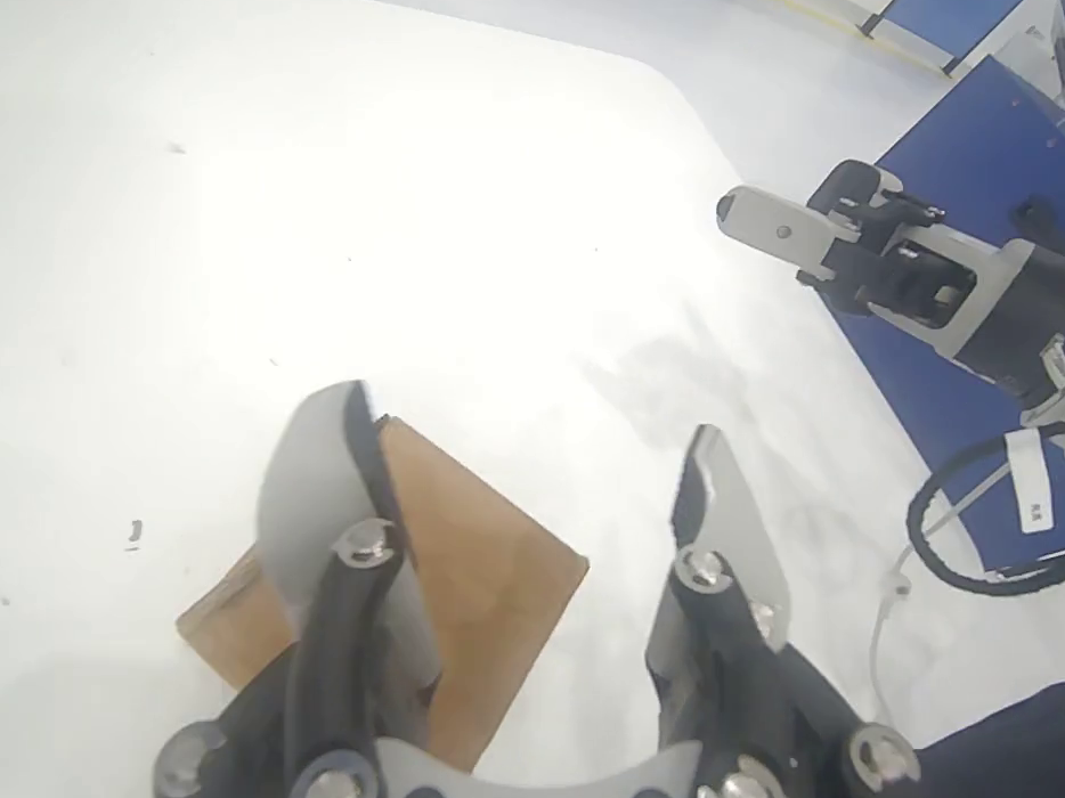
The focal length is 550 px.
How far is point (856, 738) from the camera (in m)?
0.072
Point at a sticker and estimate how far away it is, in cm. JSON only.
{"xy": [1024, 445], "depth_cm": 18.7}
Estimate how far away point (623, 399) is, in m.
0.329
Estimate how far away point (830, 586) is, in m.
0.332
